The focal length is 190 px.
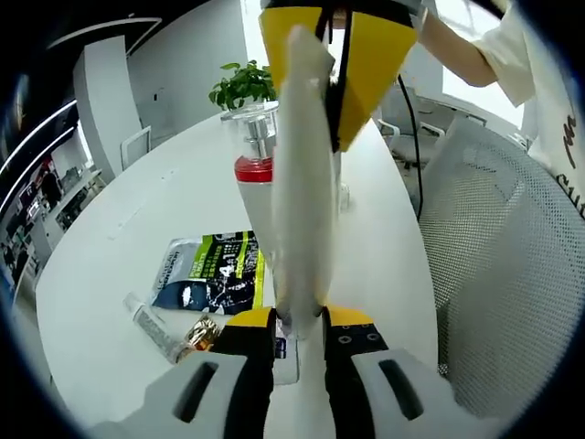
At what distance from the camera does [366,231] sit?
0.241 m

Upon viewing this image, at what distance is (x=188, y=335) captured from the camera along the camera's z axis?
0.500ft

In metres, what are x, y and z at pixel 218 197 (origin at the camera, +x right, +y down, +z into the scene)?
(-0.146, -0.041, 0.340)

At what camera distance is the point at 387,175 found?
34.1 cm

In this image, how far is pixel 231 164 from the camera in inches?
17.70

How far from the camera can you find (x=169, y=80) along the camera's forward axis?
185.5cm

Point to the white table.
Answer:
(119, 273)

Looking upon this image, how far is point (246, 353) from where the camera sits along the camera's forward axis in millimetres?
60

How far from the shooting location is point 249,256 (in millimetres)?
227

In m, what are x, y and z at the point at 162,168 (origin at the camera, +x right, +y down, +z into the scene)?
(-0.469, -0.174, 0.537)

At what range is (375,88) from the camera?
0.037 m

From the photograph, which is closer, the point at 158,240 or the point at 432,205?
the point at 432,205

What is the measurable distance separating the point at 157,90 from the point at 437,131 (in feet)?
12.409

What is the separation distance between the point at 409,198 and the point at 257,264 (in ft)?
0.866

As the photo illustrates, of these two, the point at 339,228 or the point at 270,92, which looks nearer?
the point at 339,228

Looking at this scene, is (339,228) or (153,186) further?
(153,186)

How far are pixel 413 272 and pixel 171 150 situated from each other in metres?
0.949

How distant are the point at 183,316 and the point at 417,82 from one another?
2.623 meters
